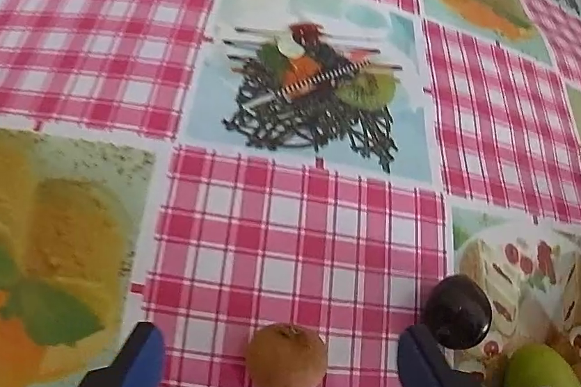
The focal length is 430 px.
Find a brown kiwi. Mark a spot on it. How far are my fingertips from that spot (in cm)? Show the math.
Where the fingertips would meet: pixel (276, 327), depth ≈ 13.1 cm
Brown kiwi: pixel (287, 360), depth ≈ 12.9 cm
Forward = object depth - fingertip depth = 12.9 - 13.1 = -0.2 cm
Right of the fingertips ≈ 0.4 cm
Down from the fingertips ≈ 1.1 cm
Total distance = sqrt(forward^2 + right^2 + down^2) = sqrt((-0.2)^2 + 0.4^2 + 1.1^2) = 1.2 cm
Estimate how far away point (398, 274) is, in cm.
17.3
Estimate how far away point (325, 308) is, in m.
0.161
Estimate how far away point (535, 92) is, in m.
0.243
